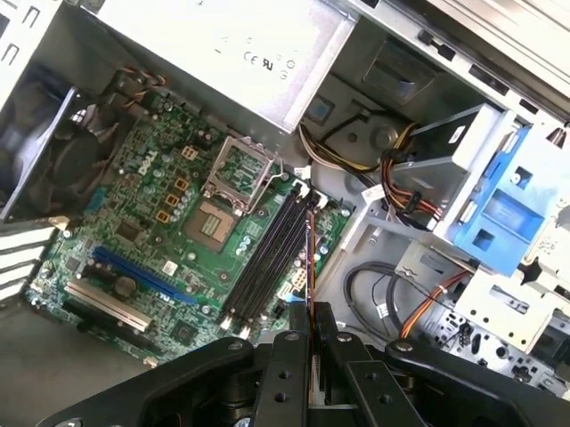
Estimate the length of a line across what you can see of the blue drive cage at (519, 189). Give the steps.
Physical size ≈ 8.2 cm
Opposite edges: (475, 258), (550, 142)
Apparent size = √((550 − 475)² + (258 − 142)²) = 138 px
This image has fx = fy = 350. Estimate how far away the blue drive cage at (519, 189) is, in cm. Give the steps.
Distance = focal length × physical size ÷ apparent size = 350 × 8.2 ÷ 138 = 20.8 cm
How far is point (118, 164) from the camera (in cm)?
34.1
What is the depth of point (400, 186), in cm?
35.3
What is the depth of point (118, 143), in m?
0.288
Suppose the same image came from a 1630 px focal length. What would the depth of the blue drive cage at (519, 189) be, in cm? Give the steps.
Distance = focal length × physical size ÷ apparent size = 1630 × 8.2 ÷ 138 = 96.9 cm
